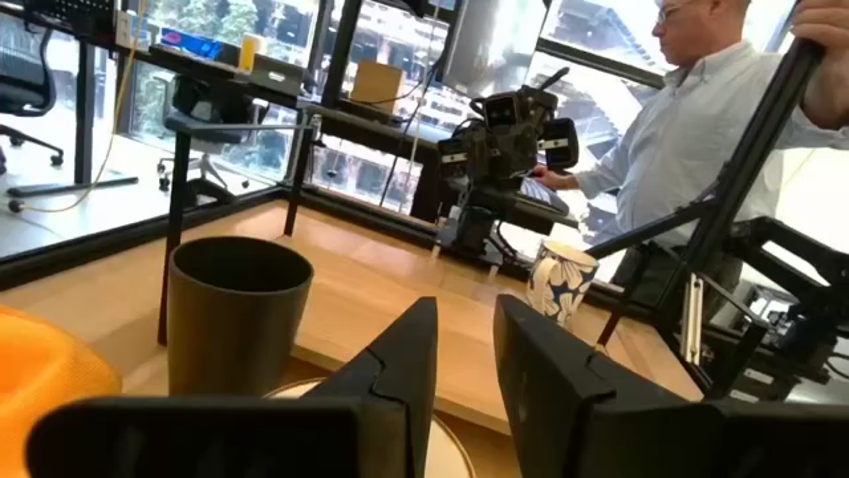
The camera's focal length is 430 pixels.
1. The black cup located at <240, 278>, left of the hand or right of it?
left
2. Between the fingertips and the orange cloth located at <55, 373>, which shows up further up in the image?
the fingertips
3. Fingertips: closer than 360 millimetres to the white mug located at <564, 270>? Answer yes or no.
yes
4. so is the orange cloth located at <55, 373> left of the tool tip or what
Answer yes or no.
yes
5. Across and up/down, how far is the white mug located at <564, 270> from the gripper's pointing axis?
right: 10.5 centimetres and down: 9.0 centimetres
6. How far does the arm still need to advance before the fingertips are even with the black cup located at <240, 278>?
15.6 centimetres
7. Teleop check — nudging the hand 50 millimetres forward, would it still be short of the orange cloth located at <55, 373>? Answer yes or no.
yes
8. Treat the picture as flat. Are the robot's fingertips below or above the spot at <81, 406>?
above
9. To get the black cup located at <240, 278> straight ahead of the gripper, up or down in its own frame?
down
